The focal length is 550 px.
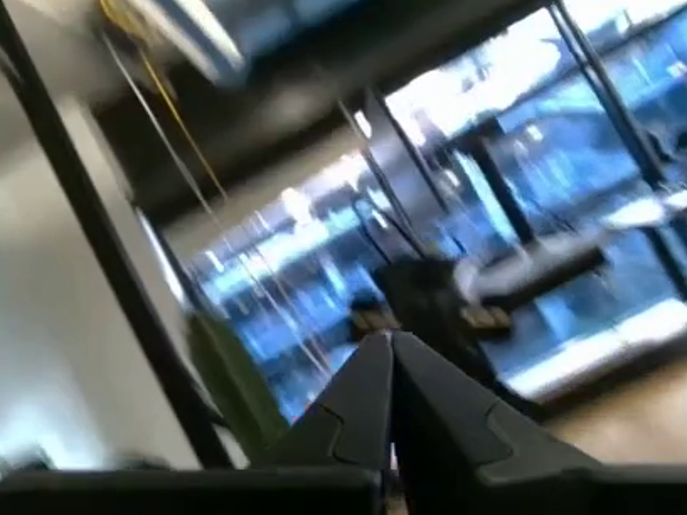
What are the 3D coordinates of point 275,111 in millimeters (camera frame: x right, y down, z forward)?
(-464, -991, 3723)

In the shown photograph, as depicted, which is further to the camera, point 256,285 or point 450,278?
point 256,285

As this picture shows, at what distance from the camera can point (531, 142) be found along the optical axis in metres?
3.623

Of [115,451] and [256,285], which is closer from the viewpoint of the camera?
[115,451]

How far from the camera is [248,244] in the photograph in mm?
3790

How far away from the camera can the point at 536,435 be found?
66 millimetres

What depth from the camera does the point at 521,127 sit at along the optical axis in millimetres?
3626

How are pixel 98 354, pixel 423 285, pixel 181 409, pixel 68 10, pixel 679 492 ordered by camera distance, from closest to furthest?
1. pixel 679 492
2. pixel 423 285
3. pixel 181 409
4. pixel 68 10
5. pixel 98 354

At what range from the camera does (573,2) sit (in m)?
3.532

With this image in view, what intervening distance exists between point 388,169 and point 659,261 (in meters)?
1.701

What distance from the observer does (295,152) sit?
12.242ft

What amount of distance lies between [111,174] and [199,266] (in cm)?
85.9

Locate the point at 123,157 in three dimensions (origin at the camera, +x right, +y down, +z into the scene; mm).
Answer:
(-1544, -704, 3828)

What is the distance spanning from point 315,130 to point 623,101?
2007 mm

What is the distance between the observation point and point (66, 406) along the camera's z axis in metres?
3.144

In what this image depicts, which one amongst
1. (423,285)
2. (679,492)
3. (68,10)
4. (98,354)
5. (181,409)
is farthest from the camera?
(98,354)

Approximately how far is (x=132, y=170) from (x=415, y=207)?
78.29 inches

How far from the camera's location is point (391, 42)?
11.940 ft

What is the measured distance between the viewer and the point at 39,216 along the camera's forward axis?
3.608m

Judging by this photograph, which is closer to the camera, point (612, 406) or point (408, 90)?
point (612, 406)

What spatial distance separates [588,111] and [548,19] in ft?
2.166

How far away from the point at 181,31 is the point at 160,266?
73.93 inches

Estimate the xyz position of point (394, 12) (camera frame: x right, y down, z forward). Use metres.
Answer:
(0.341, -1.626, 3.626)
